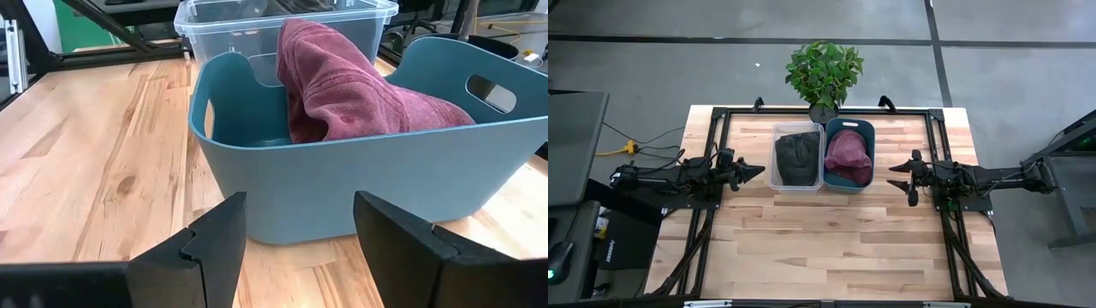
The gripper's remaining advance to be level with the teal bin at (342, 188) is 7.2 cm.
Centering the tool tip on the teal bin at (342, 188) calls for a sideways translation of 3.2 cm right.
